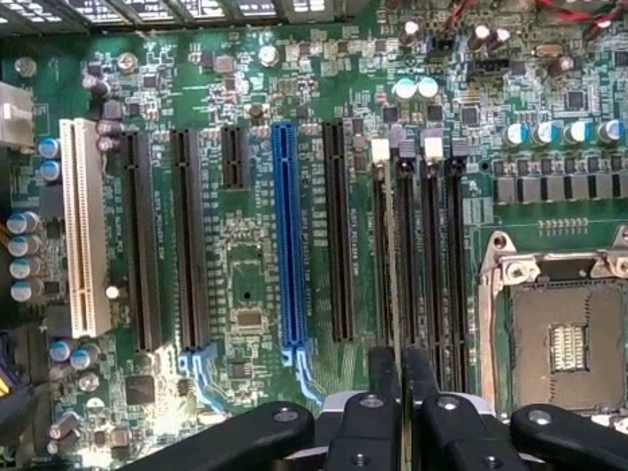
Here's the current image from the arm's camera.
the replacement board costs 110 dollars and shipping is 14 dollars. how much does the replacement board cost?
110 dollars
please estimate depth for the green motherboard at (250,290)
22.9 centimeters
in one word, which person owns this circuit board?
unknown
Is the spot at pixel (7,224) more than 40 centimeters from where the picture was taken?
No
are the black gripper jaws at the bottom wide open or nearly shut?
nearly shut
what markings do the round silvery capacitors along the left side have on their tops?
they have a blue patch on part of their silvery tops.
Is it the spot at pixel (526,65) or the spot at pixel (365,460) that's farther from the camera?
The spot at pixel (526,65)
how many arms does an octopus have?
an octopus has eight arms.
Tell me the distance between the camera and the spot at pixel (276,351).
23.0 centimeters
